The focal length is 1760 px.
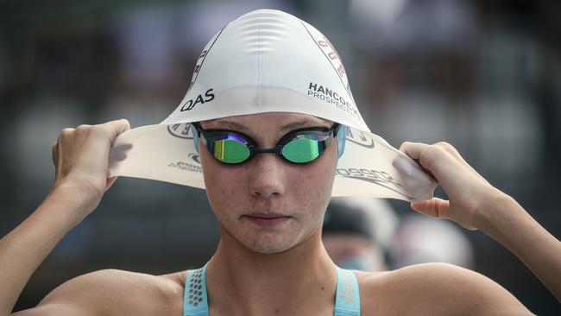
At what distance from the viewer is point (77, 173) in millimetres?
6098

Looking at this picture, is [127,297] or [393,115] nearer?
[127,297]

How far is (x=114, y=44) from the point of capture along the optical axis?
2952 centimetres

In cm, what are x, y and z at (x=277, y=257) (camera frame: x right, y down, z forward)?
(-1, 35, 612)

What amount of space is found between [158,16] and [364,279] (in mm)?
23356

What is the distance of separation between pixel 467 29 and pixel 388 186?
2311 cm

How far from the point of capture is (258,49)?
5937 millimetres

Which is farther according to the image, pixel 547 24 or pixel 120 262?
pixel 547 24

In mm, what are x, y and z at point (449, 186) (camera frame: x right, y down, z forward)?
(592, 101, 6160)

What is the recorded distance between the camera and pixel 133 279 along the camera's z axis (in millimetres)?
6172

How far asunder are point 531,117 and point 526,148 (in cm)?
71

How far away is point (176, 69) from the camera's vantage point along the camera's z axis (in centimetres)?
2880

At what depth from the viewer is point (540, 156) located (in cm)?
2691

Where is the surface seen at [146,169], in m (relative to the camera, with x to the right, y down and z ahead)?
(-0.50, 0.04, 6.57)

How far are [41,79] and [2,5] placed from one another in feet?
4.70

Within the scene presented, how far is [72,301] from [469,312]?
1.32 meters

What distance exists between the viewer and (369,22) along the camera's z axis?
94.2ft

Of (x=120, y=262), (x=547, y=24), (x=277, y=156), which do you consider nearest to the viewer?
(x=277, y=156)

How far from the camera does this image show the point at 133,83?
2891 cm

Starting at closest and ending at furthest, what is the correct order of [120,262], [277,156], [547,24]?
[277,156] < [120,262] < [547,24]

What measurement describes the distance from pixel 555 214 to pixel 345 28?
480 cm

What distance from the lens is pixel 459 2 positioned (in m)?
29.9

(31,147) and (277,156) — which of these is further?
(31,147)
